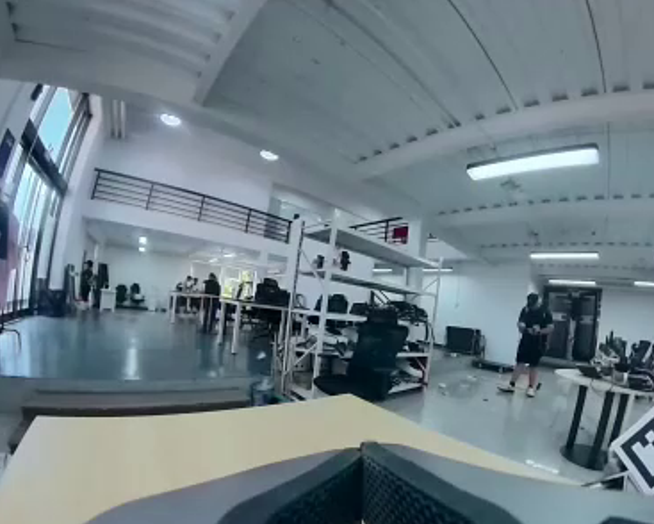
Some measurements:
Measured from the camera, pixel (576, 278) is 14 feet away.
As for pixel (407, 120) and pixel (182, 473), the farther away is pixel (407, 120).
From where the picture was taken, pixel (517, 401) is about 10 feet away.
